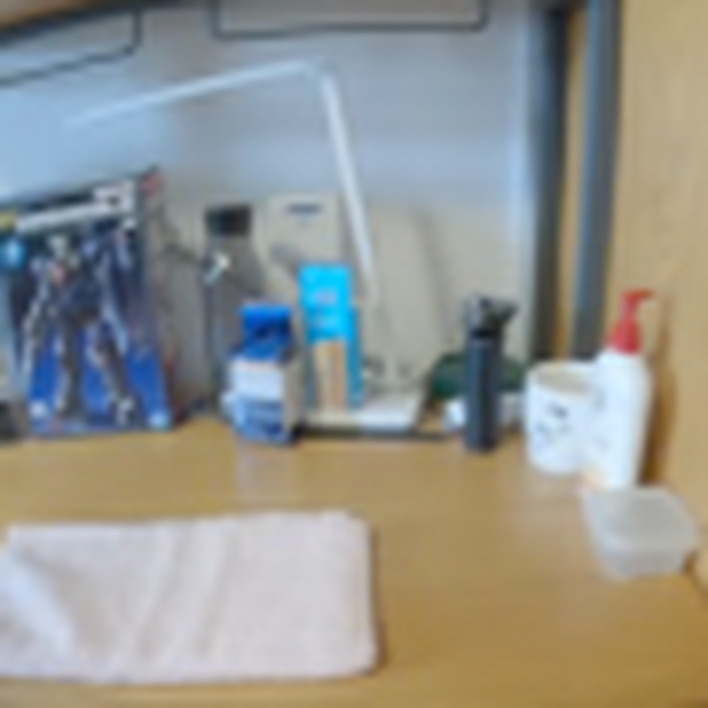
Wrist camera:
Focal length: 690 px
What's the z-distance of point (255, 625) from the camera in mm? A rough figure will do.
460
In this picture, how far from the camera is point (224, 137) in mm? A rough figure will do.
867
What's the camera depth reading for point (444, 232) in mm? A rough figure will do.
908
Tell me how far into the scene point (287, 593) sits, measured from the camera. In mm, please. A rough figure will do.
490
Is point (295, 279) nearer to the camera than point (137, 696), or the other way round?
point (137, 696)
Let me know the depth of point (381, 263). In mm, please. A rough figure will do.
922
